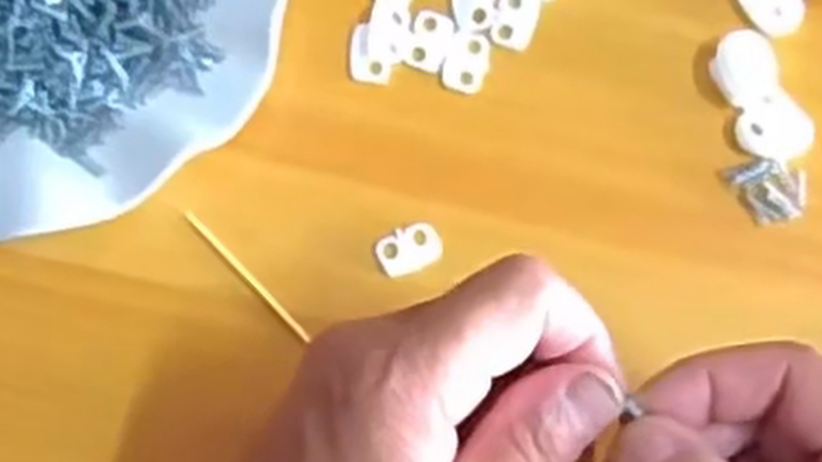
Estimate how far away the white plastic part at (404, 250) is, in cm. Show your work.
Endpoints: (377, 265), (440, 235)
Actual size ≈ 2.2 cm
Size in the image = √((440 − 377)² + (265 − 235)²) = 70 px
Focal length ≈ 1200 px
Depth = focal length × actual size / size in the image = 1200 × 2.2 / 70 = 37.7 cm
